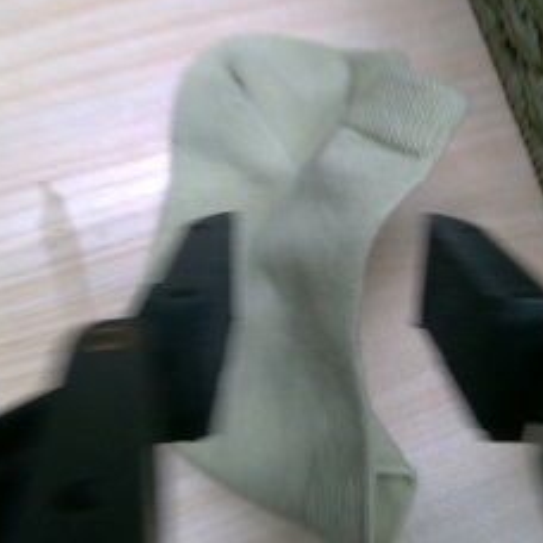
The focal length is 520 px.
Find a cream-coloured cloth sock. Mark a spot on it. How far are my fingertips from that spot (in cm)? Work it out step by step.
Where the fingertips would meet: pixel (341, 266), depth ≈ 11.2 cm
Cream-coloured cloth sock: pixel (315, 129), depth ≈ 15.9 cm
Ahead = object depth - fingertip depth = 15.9 - 11.2 = 4.7 cm
Right of the fingertips ≈ -0.4 cm
Down from the fingertips ≈ -4.1 cm
Straight-line distance = sqrt(ahead^2 + right^2 + down^2) = sqrt(4.7^2 + (-0.4)^2 + (-4.1)^2) = 6.2 cm
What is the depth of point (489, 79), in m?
0.165
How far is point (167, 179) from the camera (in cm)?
15.7
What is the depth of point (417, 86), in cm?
14.5
